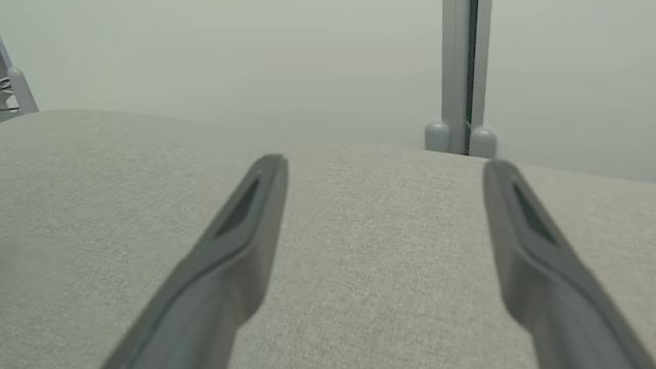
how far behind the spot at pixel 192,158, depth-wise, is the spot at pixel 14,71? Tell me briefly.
Estimated 65.4 centimeters.

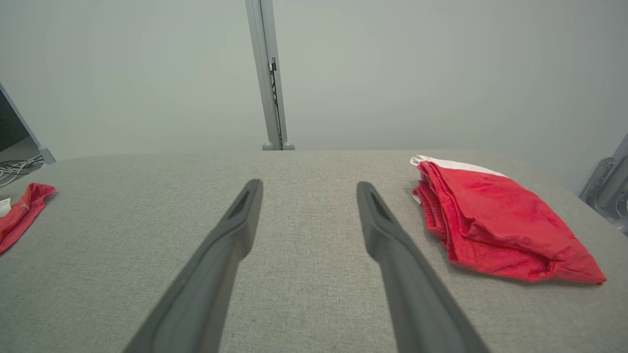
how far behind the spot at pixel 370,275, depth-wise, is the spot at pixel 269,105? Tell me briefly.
Estimated 48.8 centimeters.

